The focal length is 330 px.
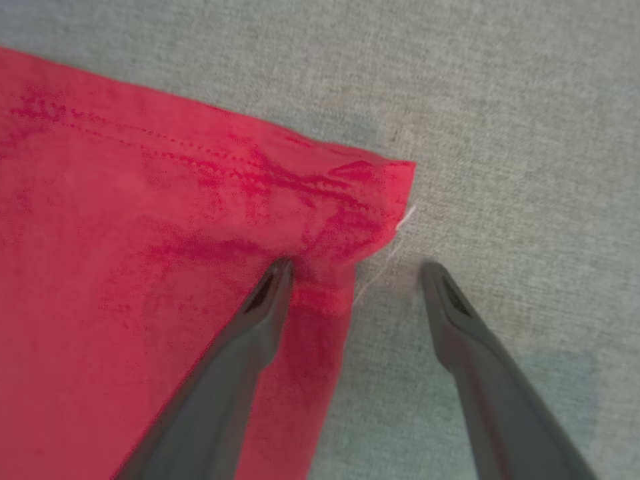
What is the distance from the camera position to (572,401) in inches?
3.95

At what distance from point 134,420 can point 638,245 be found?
17.0 centimetres

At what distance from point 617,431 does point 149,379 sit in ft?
0.513

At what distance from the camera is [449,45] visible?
9.9cm

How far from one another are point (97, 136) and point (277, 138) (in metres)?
0.055

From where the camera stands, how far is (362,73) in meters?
0.099

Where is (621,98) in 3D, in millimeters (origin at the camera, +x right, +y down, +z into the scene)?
(98, -46, 97)

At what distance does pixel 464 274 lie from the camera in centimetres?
9.9

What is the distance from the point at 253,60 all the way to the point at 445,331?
95 mm

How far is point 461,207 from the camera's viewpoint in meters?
0.098

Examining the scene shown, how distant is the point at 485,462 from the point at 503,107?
96mm

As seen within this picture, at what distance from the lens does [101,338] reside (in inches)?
4.13

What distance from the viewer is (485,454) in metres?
0.061

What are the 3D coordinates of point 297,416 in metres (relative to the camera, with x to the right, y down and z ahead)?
(-0.007, 0.055, 0.103)

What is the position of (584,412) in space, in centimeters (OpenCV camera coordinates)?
(8.8, 5.7, 10.1)

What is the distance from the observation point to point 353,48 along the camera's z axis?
0.100 metres

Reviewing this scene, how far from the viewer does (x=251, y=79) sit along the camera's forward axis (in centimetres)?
10.0

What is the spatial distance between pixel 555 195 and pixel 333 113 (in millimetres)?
74
